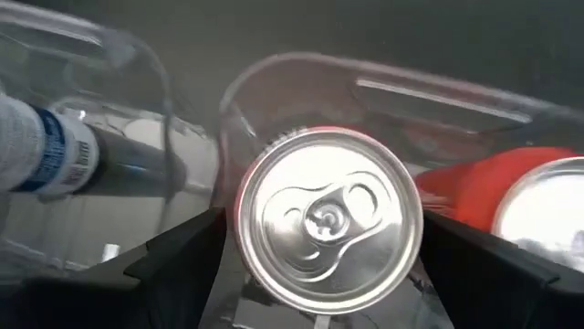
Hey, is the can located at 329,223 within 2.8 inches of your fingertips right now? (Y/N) Y.
